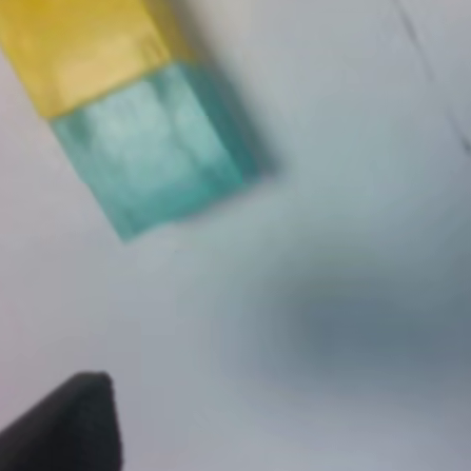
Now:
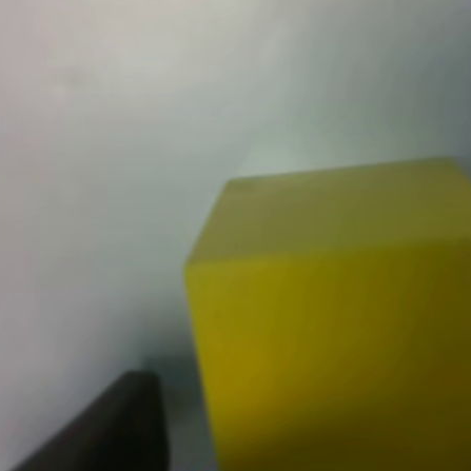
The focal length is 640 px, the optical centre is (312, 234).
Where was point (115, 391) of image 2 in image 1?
on the gripper
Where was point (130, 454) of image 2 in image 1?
on the gripper
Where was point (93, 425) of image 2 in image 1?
on the gripper
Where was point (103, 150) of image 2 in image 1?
out of view
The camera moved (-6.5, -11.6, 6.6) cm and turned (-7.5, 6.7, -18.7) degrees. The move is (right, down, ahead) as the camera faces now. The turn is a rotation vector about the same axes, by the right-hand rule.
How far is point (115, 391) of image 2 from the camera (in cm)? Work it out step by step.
In image 1: it moves with the camera, so can't triangulate
Estimated depth ~ 10.6 cm
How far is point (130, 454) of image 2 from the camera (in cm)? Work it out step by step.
In image 1: it moves with the camera, so can't triangulate
Estimated depth ~ 10.0 cm
